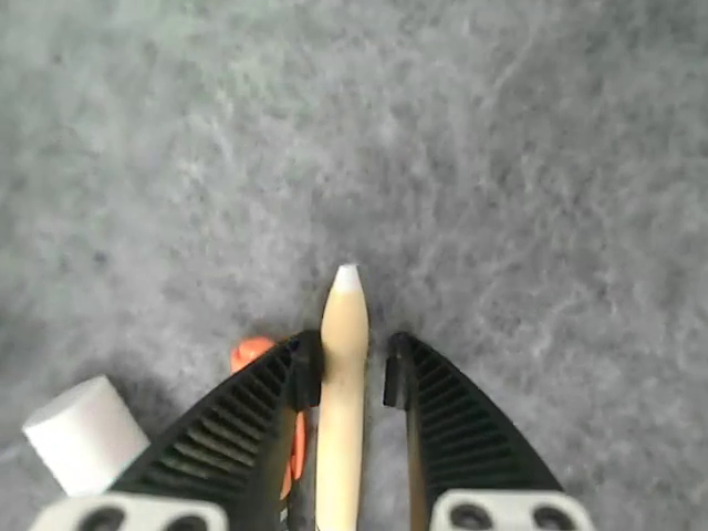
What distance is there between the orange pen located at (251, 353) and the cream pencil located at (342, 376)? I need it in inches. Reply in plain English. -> Around 0.9 inches, point to point.
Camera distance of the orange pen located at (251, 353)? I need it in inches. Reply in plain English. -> I'd estimate 4.6 inches.
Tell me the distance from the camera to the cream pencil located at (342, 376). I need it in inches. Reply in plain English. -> Its depth is about 4.6 inches.
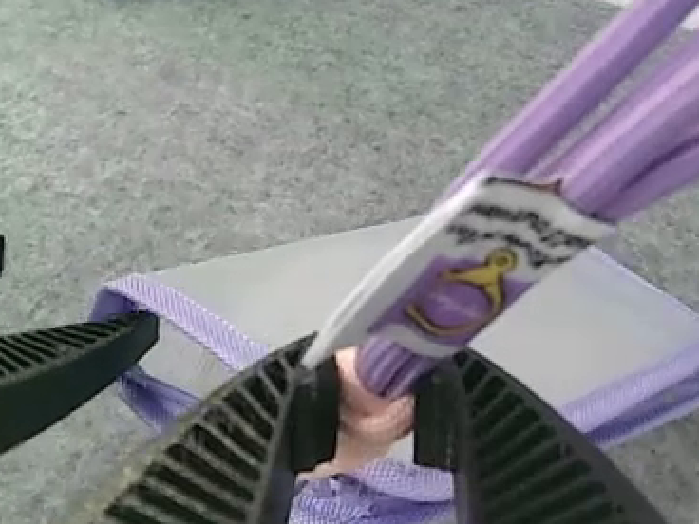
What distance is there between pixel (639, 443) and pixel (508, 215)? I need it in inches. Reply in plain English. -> Around 10.9 inches, point to point.
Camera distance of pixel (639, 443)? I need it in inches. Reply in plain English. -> I'd estimate 13.3 inches.
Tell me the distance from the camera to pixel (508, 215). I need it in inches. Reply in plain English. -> Its depth is about 3.5 inches.
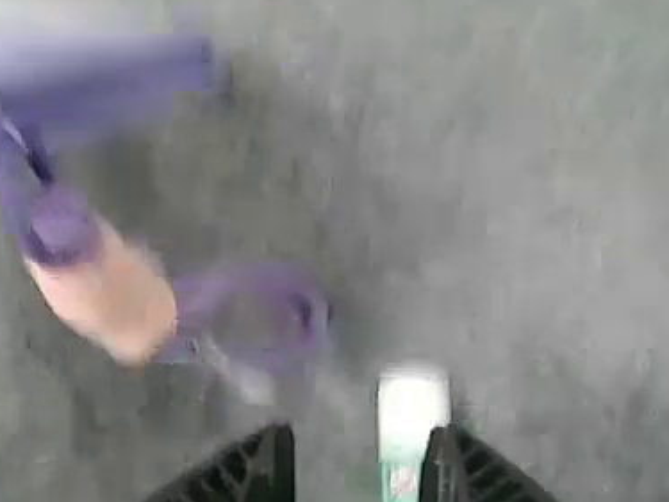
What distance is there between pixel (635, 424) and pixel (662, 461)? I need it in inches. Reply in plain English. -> Around 0.5 inches, point to point.
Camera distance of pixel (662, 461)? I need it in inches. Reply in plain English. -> I'd estimate 8.6 inches.
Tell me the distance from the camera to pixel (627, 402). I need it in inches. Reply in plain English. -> Its depth is about 8.9 inches.
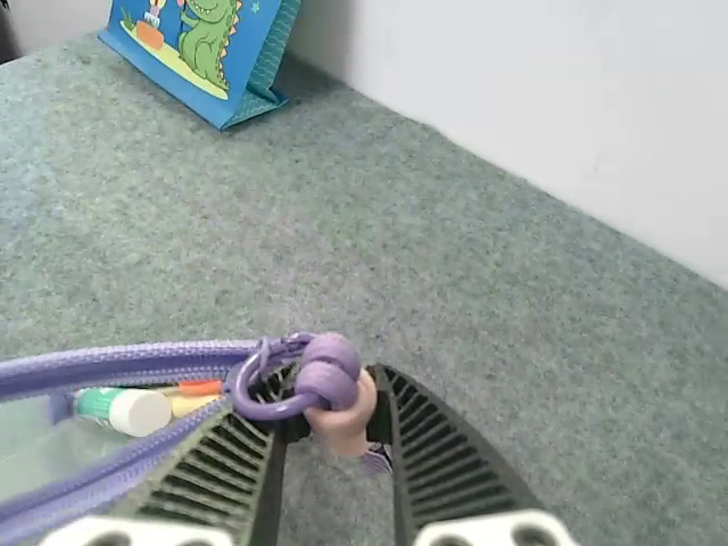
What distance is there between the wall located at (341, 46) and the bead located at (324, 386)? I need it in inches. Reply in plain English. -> Around 19.2 inches, point to point.
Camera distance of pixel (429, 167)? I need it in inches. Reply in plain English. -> I'd estimate 18.7 inches.
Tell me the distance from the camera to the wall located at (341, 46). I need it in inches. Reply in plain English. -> Its depth is about 20.6 inches.
